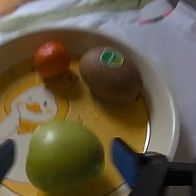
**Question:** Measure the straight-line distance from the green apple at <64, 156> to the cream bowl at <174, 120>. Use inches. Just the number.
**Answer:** 4.2

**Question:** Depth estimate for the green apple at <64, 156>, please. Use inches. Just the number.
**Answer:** 5.2

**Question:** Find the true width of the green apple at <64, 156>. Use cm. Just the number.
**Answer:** 4.9

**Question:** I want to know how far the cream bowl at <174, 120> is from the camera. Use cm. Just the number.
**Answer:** 18.5

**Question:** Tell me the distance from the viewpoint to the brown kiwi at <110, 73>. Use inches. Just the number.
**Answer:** 8.2

